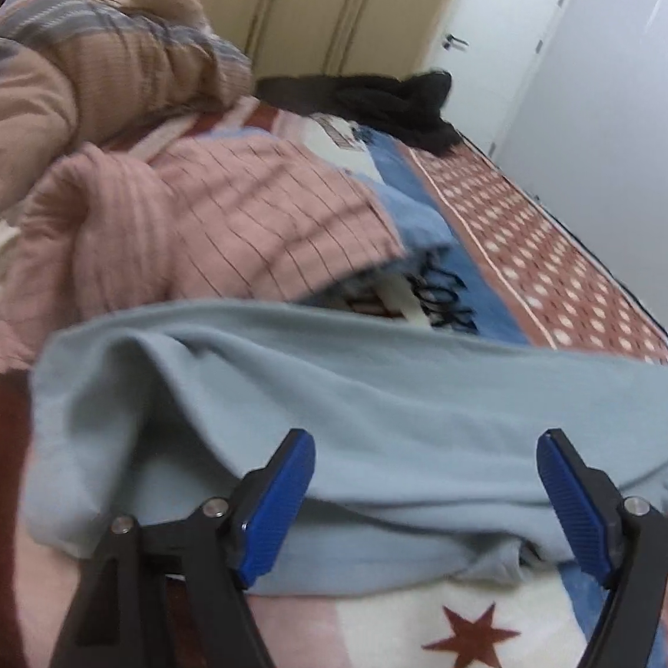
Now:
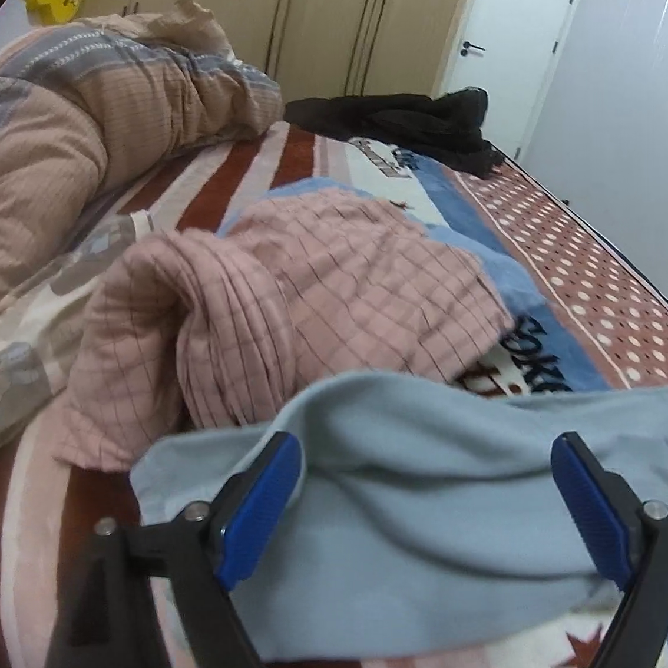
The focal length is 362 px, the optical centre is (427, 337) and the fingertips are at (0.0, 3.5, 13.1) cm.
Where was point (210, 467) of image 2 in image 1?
[86, 359]
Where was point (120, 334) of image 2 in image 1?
[39, 234]
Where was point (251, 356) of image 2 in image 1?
[126, 246]
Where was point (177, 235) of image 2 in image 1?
[93, 148]
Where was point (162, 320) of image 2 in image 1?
[74, 226]
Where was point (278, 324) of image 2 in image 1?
[156, 223]
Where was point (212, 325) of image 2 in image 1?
[102, 217]
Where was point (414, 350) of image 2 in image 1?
[279, 254]
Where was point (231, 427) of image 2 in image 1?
[103, 315]
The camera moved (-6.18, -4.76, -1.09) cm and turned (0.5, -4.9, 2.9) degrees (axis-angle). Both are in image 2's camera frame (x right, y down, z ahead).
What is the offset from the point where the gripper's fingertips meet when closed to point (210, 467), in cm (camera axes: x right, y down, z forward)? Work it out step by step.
Same point in image 1: (86, 359)
Lens distortion: too large to triangulate
Depth ≈ 16.1 cm
Right of the camera ≈ -11.7 cm
Down from the camera ≈ 7.0 cm
Offset = (right, down, depth) - fingertips = (-11.7, 7.0, 16.1) - (0.0, 3.5, 13.1) = (-11.7, 3.5, 3.0) cm
If I closed now, would that point be between the fingertips? no
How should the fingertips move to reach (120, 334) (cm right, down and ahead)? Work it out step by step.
Same point in image 1: (39, 234)
Lens distortion: too large to triangulate
Depth ≈ 14.5 cm
Right of the camera ≈ -16.8 cm
Down from the camera ≈ -0.2 cm
Offset = (right, down, depth) - fingertips = (-16.8, -0.2, 14.5) - (0.0, 3.5, 13.1) = (-16.8, -3.7, 1.4) cm
If I closed now, would that point be between the fingertips? no
